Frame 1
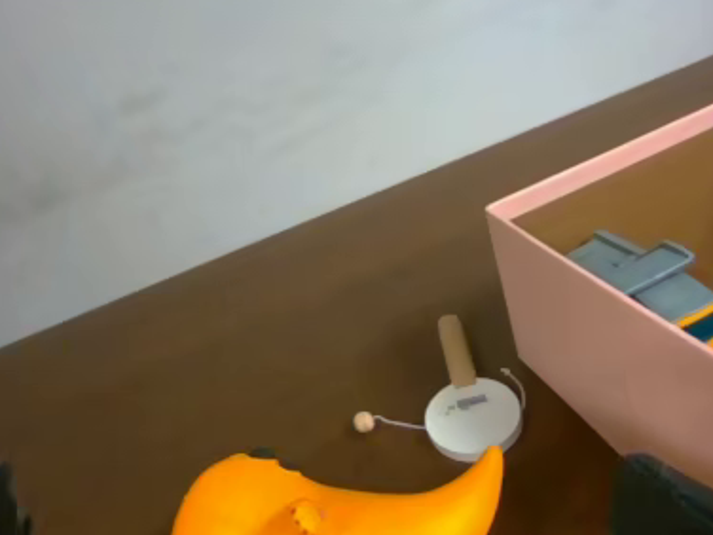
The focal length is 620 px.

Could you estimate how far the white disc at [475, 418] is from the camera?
32.5 cm.

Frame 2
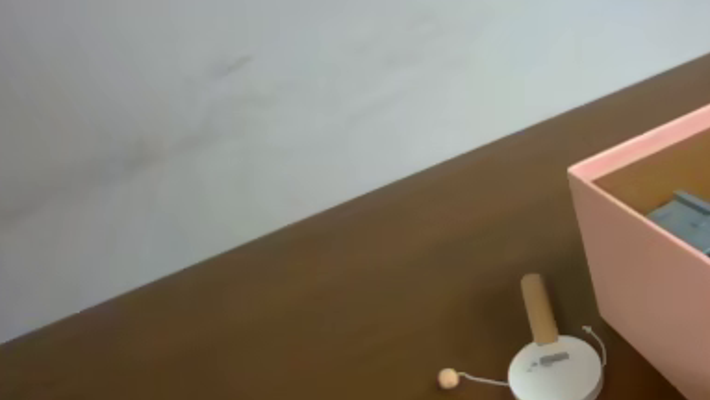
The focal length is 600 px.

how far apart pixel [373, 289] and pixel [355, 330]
4.7 cm.

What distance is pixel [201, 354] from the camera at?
48.9 cm.

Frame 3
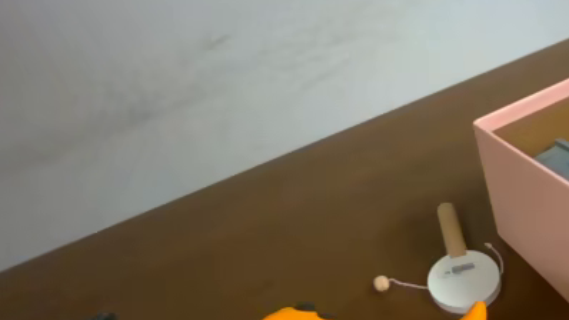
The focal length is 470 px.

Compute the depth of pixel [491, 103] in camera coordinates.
52.7 cm.

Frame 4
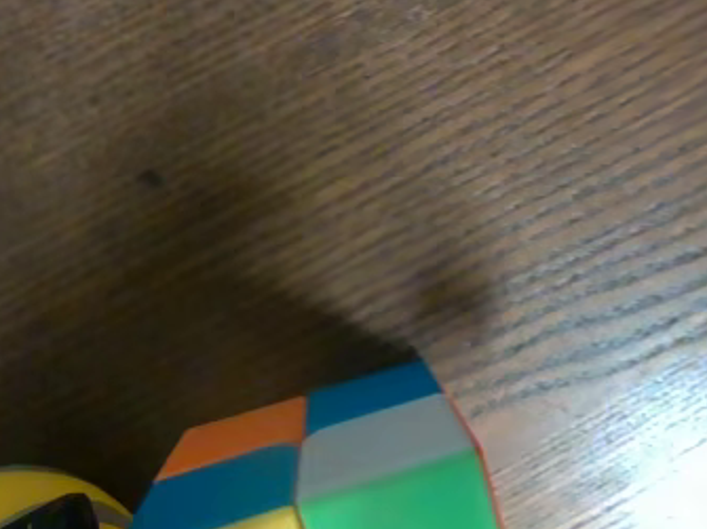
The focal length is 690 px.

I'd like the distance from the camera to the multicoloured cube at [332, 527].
8.5 cm.

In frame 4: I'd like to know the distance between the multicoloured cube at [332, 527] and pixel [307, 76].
8.1 cm.

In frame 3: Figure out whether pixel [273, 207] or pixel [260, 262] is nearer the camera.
Pixel [260, 262].

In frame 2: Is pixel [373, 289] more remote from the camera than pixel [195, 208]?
Nope.

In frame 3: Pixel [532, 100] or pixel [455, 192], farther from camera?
Pixel [455, 192].

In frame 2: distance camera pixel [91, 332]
60.4 cm.

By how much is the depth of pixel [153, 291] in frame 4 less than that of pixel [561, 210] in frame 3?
9.8 cm.

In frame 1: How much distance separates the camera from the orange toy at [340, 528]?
22.6 cm.

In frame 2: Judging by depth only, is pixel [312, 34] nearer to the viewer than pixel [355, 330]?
Nope.

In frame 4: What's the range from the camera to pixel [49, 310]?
13.2 cm.

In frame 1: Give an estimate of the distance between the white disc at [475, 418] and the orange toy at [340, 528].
12.1 cm.

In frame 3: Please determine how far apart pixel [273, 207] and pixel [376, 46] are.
24.6 cm.

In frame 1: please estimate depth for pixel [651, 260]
29.0 cm.

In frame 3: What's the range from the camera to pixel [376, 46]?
58.9 cm.

